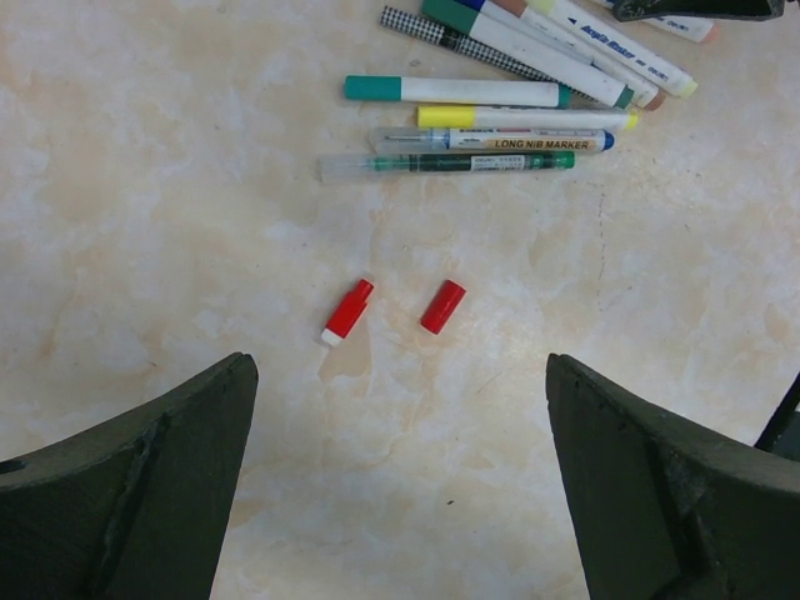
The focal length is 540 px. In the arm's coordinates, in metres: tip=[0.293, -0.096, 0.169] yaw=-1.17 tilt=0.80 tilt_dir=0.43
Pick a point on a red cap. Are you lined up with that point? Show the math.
Red cap: pixel (450, 294)
Where the gripper would land, going straight down: (404, 315)
Gap right in the picture ≈ 0.026 m
Gap up in the picture ≈ 0.012 m
Picture right, in the arm's axes = (cos(yaw), sin(yaw)) = (cos(-1.17), sin(-1.17)) = (0.390, -0.921)
Picture up, in the arm's axes = (-sin(yaw), cos(yaw)) = (0.921, 0.390)
Move = gap right × picture right + gap up × picture up = 0.026 × (0.390, -0.921) + 0.012 × (0.921, 0.390) = (0.021, -0.019) m
Goal = tip + move = (0.293, -0.096) + (0.021, -0.019) = (0.314, -0.115) m
Length of the move = √(0.021² + (-0.019)²) = 0.028 m
Lined up (within 0.02 m)? 0.028 ≥ 0.02, so no
